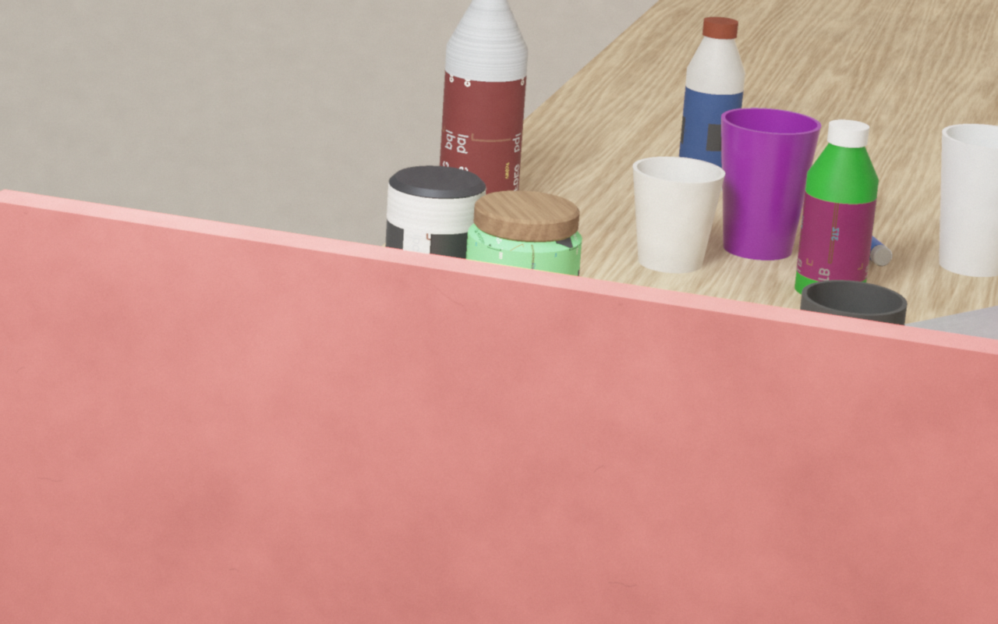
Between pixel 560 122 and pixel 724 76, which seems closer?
pixel 724 76

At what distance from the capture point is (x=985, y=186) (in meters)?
1.794

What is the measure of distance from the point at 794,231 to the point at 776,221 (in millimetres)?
25

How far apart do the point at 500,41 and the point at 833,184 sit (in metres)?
0.296

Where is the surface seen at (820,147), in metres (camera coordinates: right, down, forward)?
(0.301, -0.154, 2.164)

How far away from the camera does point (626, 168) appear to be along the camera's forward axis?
80.85 inches

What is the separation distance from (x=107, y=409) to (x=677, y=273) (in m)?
0.695

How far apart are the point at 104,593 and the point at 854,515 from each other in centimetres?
40.2

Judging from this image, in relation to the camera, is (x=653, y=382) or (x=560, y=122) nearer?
(x=653, y=382)

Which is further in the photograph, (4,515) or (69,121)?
(69,121)

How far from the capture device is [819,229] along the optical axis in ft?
5.682

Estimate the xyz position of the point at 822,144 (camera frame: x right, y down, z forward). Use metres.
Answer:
(0.304, -0.157, 2.174)

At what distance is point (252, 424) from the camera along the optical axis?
1.165 metres

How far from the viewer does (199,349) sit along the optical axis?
116.0cm

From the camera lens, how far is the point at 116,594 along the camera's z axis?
1.219 meters

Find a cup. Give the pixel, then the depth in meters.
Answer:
[674, 211], 1.762 meters

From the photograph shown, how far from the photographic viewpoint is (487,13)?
1.827m

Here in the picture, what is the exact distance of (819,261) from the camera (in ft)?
5.703
